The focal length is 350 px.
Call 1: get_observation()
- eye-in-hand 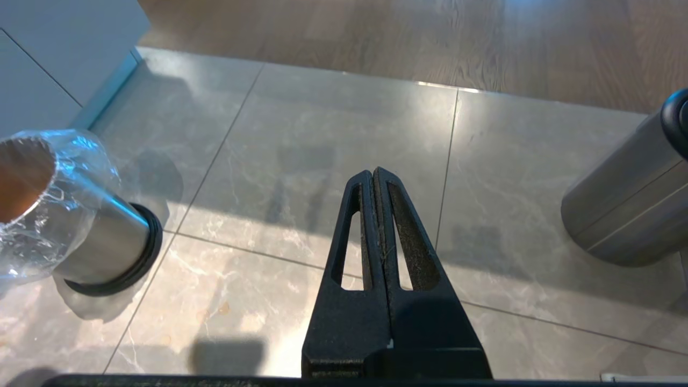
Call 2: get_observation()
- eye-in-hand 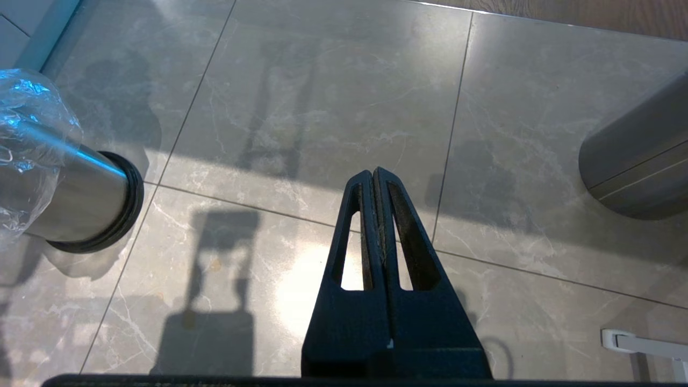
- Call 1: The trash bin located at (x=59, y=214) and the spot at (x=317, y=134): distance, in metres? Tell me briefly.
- 0.562 m or so.
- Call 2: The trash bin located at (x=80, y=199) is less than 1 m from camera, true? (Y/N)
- Y
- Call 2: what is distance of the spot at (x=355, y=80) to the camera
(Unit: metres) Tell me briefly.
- 0.777 m, roughly.
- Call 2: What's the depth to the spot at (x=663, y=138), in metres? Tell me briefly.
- 0.519 m or so.
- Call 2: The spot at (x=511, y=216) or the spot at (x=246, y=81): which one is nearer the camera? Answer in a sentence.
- The spot at (x=511, y=216) is in front.
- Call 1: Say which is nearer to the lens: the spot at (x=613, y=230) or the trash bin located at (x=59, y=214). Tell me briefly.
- the trash bin located at (x=59, y=214)
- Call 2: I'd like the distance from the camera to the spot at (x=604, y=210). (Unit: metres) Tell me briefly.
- Around 0.661 m.
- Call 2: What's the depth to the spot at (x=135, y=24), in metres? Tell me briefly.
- Maybe 0.848 m.
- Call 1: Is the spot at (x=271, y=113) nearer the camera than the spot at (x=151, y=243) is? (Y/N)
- N
